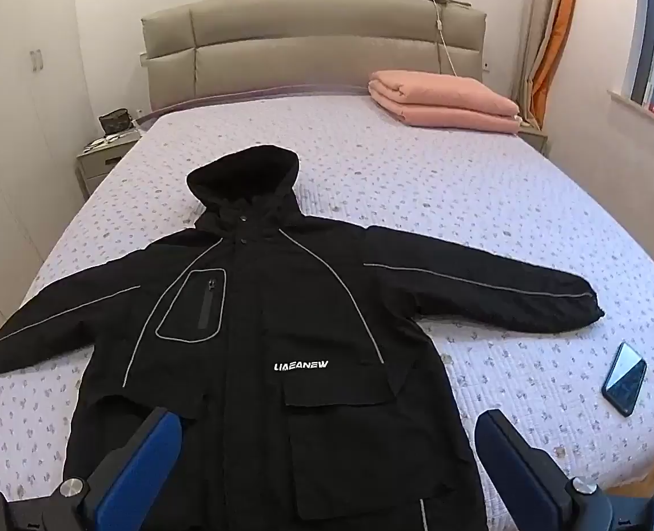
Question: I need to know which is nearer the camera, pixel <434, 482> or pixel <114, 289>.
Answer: pixel <434, 482>

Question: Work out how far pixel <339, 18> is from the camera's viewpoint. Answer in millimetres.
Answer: 1666 millimeters

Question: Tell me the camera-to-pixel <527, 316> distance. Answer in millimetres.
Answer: 583 millimeters

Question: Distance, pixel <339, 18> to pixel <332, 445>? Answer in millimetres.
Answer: 2067 millimeters

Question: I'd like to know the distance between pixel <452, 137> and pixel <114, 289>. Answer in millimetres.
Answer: 1352 millimeters

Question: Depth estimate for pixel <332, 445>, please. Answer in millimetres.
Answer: 408 millimeters

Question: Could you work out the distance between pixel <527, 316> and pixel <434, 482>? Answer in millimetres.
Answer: 369 millimeters

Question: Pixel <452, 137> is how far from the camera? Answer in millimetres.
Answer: 1384 millimeters

